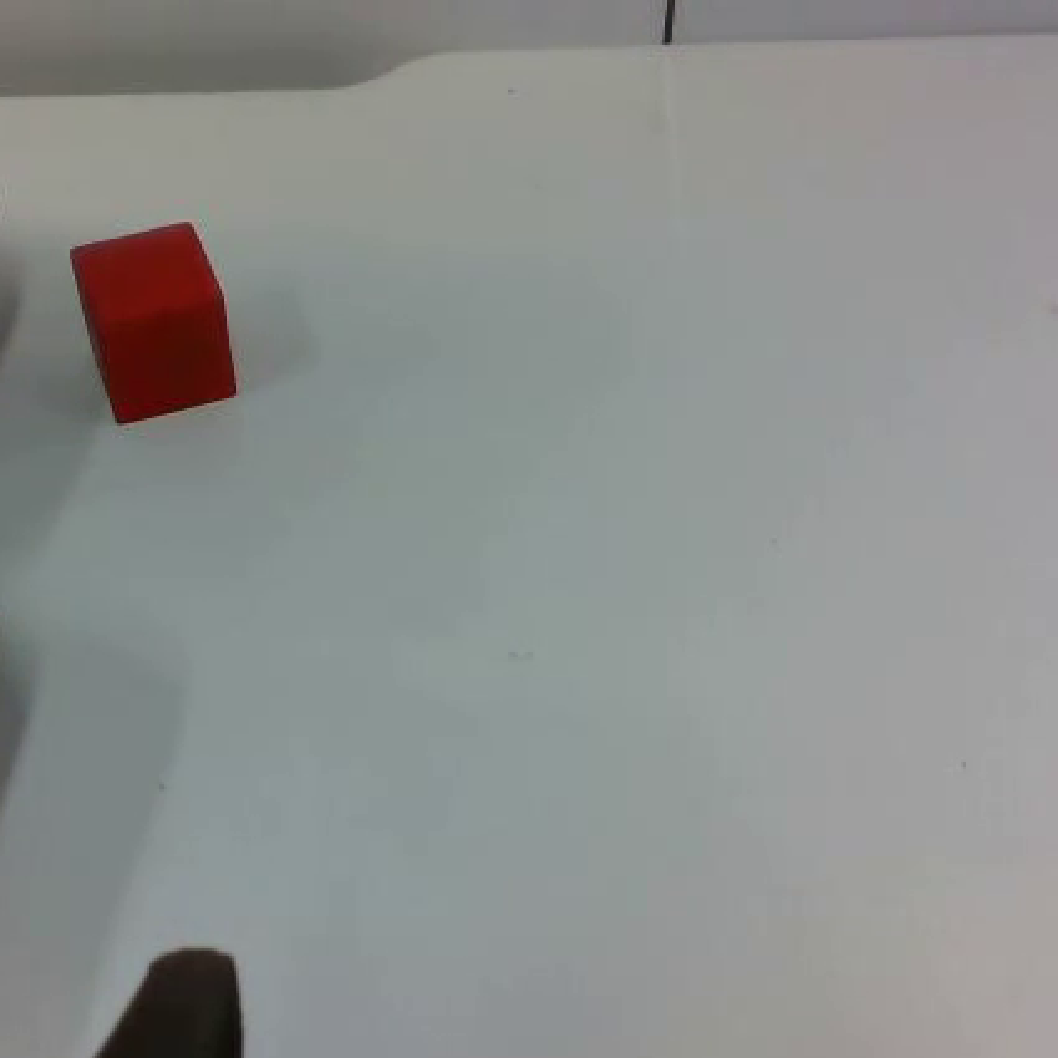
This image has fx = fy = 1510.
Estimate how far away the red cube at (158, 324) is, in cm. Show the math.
Real size ≈ 6.7 cm
Edges: (136, 235), (180, 408)
Apparent size = √((180 - 136)² + (408 - 235)²) = 179 px
Distance = focal length × real size / apparent size = 1510 × 6.7 / 179 = 56.5 cm
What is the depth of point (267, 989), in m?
0.425
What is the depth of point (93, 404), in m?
0.592
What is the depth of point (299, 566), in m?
0.528
